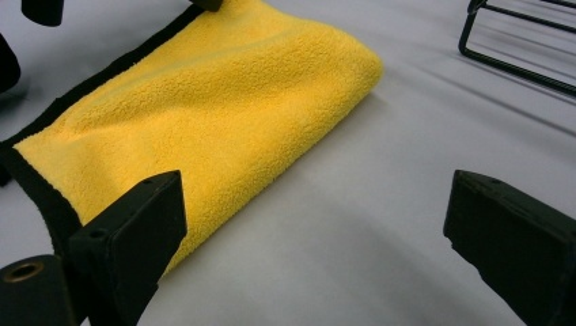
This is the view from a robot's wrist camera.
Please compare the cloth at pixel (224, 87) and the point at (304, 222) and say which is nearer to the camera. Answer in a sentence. Depth-wise, of the cloth at pixel (224, 87) and the point at (304, 222), the nearer is the point at (304, 222).
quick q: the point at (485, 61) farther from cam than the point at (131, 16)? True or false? false
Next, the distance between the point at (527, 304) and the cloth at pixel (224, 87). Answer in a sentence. The estimated distance from the cloth at pixel (224, 87) to the point at (527, 304) is 163 mm.
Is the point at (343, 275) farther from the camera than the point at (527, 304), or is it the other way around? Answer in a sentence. Of the point at (343, 275) and the point at (527, 304), the one with the larger depth is the point at (343, 275).
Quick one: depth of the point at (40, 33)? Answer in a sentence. The depth at the point at (40, 33) is 312 mm.
